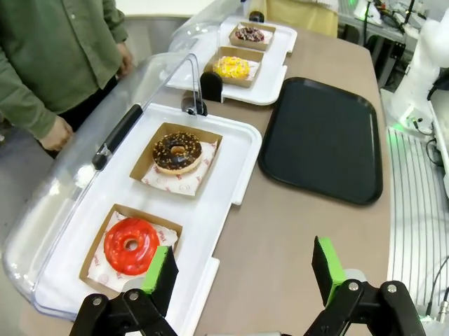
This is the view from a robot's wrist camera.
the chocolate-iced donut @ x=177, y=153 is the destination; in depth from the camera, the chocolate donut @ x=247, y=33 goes closer
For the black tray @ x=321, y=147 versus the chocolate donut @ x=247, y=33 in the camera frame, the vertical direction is down.
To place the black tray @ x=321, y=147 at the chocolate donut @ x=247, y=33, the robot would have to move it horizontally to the left in the image.
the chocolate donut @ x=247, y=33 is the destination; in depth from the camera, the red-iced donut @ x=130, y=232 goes farther
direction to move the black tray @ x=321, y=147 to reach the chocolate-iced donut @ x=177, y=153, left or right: left
